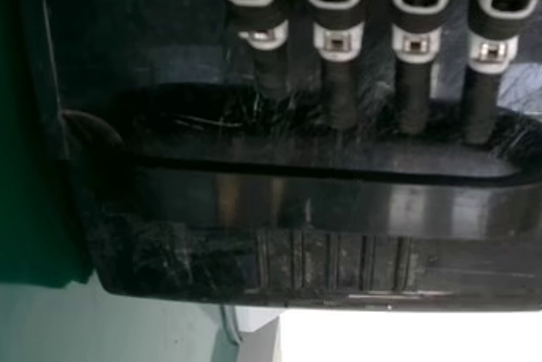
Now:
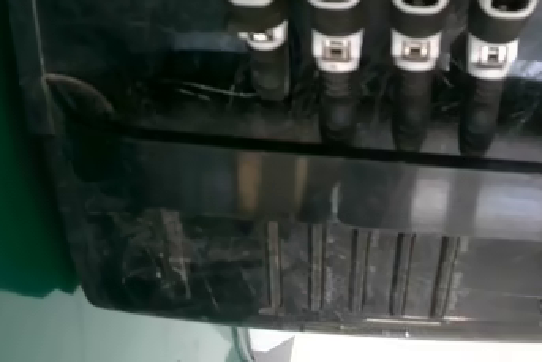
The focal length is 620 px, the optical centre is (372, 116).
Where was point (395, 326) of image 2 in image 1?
[367, 300]
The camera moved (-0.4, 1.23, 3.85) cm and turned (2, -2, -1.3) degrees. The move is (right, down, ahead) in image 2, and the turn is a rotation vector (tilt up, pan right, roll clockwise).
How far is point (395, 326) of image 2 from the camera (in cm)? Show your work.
In image 1: (367, 300)
Lens distortion: too large to triangulate
Depth by eye: about 23.4 cm
